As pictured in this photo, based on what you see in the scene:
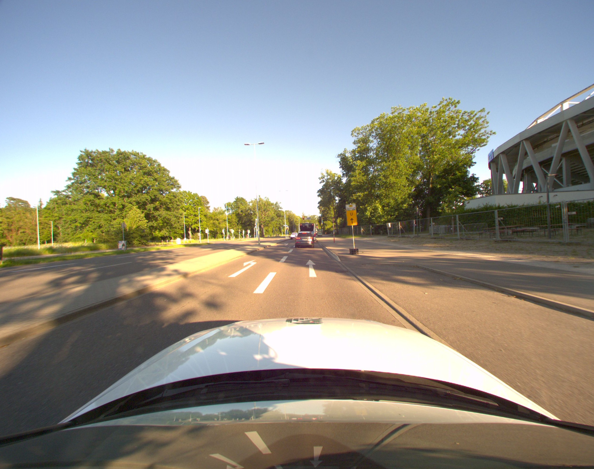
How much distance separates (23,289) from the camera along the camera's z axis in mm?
6836

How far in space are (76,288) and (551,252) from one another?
15605 mm

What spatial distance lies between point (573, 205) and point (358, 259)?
24.4 meters

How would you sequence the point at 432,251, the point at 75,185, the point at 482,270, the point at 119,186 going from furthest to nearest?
the point at 75,185, the point at 119,186, the point at 432,251, the point at 482,270

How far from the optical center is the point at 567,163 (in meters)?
53.1

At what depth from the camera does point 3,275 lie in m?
9.41

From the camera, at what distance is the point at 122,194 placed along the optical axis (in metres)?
41.9

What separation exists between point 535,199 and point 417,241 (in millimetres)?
14279

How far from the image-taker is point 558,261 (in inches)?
263

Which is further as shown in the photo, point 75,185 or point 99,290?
point 75,185

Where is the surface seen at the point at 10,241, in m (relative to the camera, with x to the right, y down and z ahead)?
(-102.03, 2.97, 77.98)

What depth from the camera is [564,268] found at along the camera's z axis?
5.94m

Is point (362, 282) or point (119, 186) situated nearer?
point (362, 282)

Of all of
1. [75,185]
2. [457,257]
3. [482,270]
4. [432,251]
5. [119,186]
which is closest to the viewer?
[482,270]

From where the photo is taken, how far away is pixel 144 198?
43.5 metres

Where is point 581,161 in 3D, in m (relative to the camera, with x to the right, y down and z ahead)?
(66.24, -16.85, 52.60)

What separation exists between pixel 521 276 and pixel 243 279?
754 cm

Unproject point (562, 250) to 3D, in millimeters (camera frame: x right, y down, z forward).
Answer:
(9882, 657, 8412)

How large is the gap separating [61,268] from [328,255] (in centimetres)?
1442

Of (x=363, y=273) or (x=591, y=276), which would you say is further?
(x=363, y=273)

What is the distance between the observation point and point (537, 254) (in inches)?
323

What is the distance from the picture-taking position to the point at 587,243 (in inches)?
398

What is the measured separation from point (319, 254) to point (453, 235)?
47.9 feet
